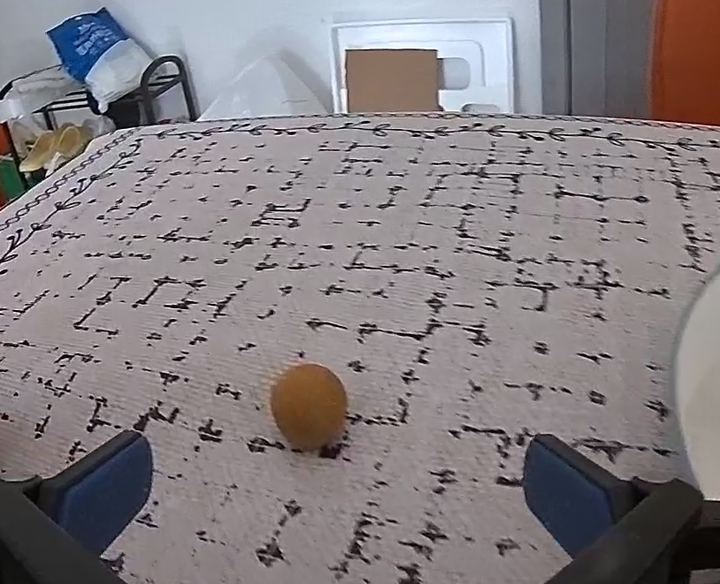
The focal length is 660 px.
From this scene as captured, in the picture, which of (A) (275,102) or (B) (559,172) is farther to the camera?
(A) (275,102)

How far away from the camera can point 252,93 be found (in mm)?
1599

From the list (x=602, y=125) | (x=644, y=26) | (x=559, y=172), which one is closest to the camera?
(x=559, y=172)

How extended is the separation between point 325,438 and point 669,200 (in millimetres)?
215

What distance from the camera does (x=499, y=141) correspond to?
0.397 metres

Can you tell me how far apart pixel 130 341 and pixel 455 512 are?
0.154 metres

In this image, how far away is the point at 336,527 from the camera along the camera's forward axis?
0.616ft

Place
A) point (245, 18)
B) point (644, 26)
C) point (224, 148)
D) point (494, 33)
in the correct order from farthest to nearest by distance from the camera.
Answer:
point (245, 18) > point (494, 33) > point (644, 26) > point (224, 148)

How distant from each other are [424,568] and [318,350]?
0.328ft

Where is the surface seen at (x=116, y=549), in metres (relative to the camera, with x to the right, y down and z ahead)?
(-0.076, 0.081, 0.186)

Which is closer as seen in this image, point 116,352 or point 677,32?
point 116,352

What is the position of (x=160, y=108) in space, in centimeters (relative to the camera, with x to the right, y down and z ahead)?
(-58.2, -53.9, 182.3)

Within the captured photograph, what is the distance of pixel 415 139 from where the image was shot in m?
0.413

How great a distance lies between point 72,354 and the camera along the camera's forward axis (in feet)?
0.862

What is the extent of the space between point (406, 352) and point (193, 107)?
181.3cm

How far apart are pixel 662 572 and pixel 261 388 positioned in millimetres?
184

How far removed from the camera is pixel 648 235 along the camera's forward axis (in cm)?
28.7

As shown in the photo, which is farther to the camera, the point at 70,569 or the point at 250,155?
the point at 250,155

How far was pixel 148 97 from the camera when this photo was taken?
65.69 inches

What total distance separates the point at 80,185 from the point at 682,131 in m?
0.408

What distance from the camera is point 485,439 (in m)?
0.208

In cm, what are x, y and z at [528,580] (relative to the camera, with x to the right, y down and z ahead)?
(4.6, 7.8, 16.3)

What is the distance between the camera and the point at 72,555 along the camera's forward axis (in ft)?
0.220
